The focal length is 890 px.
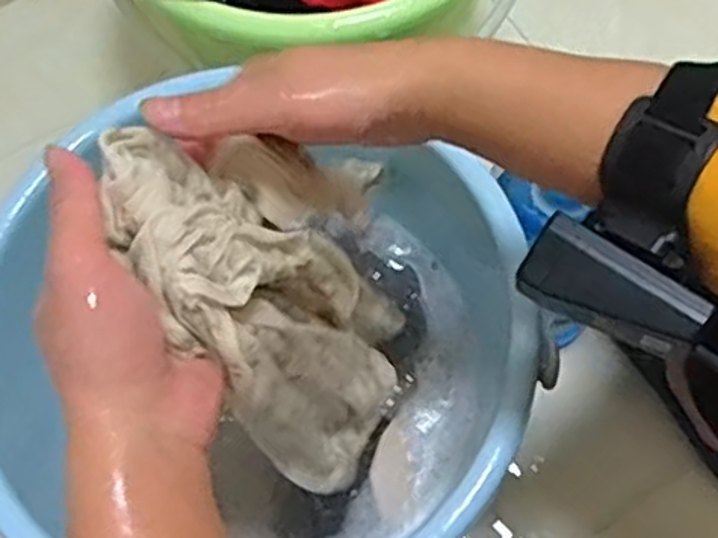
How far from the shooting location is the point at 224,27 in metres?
0.590

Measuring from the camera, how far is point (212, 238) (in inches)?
12.79

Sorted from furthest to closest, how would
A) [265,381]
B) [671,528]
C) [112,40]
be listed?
[112,40] > [671,528] > [265,381]

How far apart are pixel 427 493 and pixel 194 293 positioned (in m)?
0.311

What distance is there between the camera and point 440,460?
1.920ft

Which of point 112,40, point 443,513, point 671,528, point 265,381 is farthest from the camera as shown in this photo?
point 112,40

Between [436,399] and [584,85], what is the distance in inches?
12.31

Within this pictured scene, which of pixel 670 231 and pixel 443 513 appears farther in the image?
pixel 443 513

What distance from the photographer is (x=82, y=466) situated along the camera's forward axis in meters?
0.287

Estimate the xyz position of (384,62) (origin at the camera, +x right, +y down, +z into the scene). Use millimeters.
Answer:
(10, -80, 344)

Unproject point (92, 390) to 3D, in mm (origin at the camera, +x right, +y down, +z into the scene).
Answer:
(-87, 40, 294)

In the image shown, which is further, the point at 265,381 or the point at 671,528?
the point at 671,528

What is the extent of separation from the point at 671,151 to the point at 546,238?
0.055 meters

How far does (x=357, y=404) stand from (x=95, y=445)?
0.661 ft

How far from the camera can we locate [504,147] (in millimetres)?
350

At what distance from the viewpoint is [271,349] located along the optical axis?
1.184ft

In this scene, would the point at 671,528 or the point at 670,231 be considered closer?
the point at 670,231

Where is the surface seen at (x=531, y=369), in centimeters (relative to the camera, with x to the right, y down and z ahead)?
(9.2, 5.4, 47.4)

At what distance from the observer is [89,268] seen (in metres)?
0.299

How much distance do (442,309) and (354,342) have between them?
0.165 m

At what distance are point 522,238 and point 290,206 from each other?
170mm

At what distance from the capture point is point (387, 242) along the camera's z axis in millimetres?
639

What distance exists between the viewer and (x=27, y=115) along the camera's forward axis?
87.2cm
